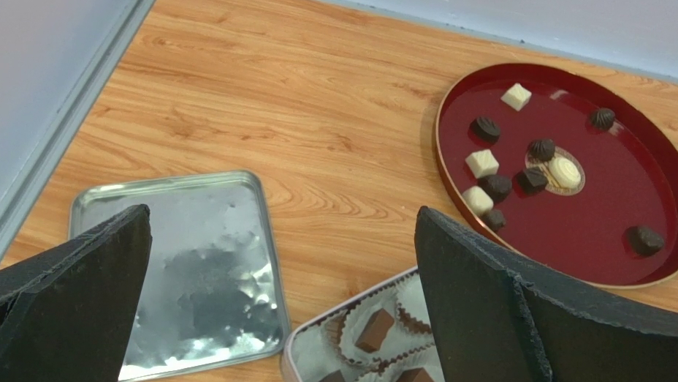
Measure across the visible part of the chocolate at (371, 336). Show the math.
True size ≈ 3.8 cm
Edge pixels: (364, 350), (386, 312)
Size in the image = sqrt((386 - 364)^2 + (350 - 312)^2) = 44 px
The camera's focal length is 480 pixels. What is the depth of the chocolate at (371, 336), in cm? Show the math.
Distance from the camera = focal length * true size / size in the image = 480 * 3.8 / 44 = 41.5 cm
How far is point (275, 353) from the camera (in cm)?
40.5
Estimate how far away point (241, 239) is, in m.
0.461
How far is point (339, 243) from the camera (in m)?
0.473
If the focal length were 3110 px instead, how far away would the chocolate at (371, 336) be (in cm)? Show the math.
Distance from the camera = focal length * true size / size in the image = 3110 * 3.8 / 44 = 268.6 cm
